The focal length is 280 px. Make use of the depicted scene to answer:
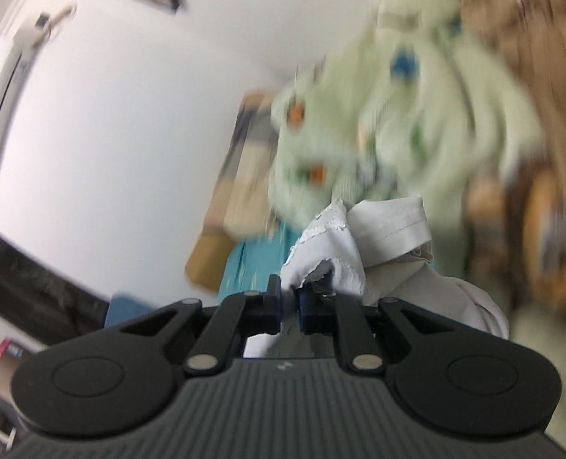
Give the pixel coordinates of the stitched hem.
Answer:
[391, 222]

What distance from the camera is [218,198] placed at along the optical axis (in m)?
1.21

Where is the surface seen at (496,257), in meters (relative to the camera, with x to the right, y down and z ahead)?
(0.189, 0.027, 0.197)

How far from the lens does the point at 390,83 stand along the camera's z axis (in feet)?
0.96

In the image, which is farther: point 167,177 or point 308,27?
point 167,177

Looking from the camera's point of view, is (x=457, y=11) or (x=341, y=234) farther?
(x=457, y=11)

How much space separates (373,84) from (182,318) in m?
0.37

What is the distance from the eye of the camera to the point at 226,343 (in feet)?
0.22

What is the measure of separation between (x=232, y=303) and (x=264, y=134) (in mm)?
1115

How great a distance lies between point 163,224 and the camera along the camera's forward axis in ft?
4.52

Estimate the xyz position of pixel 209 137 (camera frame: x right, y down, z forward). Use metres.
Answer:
(-0.356, -0.445, 1.280)

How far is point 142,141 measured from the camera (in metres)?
1.21

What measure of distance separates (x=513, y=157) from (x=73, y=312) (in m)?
2.24

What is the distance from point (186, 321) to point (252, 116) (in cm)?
119.0

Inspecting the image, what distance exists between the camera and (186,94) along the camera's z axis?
1181 millimetres

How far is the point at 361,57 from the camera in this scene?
34.4 cm

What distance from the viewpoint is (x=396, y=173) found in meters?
0.28

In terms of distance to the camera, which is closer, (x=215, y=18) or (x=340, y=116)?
(x=340, y=116)
